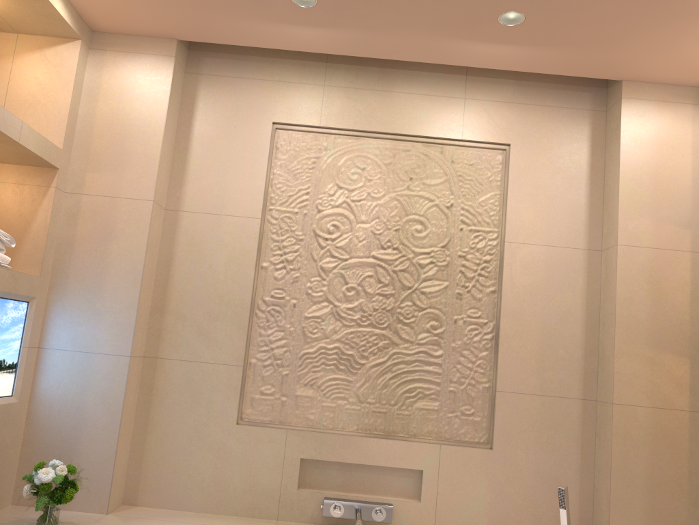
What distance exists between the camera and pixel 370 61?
276cm

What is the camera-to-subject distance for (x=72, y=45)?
2.53 metres

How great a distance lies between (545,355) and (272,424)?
119cm

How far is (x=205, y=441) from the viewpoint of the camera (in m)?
2.51

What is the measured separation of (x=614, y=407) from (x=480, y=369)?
0.54m

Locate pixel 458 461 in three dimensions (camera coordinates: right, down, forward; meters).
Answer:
(0.45, 0.82, 2.50)

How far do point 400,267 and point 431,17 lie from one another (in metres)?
1.02

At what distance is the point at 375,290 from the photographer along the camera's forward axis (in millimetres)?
2632

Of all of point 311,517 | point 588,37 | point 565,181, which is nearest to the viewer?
point 588,37

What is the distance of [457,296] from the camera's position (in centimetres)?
262

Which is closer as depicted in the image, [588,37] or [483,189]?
[588,37]

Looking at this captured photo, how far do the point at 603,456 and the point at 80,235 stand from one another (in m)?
2.30

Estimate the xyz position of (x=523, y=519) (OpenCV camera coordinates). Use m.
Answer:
(0.71, 1.05, 2.47)

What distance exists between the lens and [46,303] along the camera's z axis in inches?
96.1

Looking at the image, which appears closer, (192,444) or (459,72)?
(192,444)

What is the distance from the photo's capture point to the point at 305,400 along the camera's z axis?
256 centimetres

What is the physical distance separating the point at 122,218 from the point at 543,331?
1.83 meters

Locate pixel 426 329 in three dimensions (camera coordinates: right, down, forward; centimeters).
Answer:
(33, 29, 261)

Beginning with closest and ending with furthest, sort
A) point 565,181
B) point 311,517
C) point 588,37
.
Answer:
1. point 588,37
2. point 311,517
3. point 565,181

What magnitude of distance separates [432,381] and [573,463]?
2.17ft

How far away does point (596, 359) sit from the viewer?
2.56 meters

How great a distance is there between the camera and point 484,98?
2737 millimetres

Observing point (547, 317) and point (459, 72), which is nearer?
point (547, 317)
